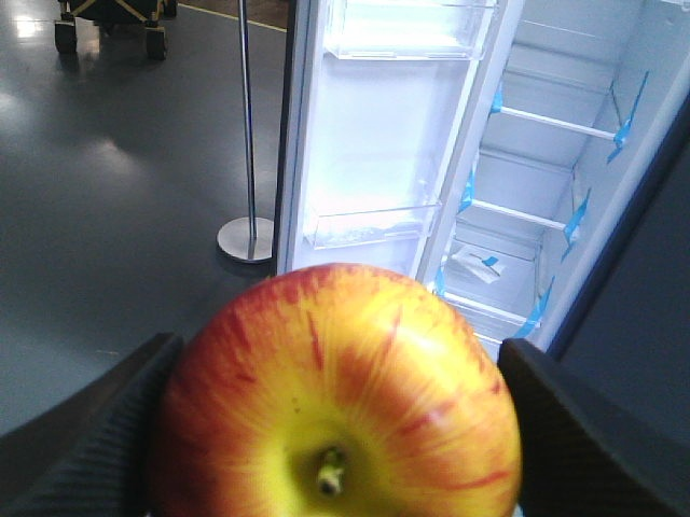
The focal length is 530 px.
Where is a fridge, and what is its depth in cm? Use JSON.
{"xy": [470, 142], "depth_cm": 117.1}
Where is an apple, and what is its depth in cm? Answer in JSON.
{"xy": [336, 393], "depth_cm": 8.9}
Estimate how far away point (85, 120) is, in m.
2.79
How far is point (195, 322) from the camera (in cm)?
176.7
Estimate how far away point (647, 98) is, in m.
1.12
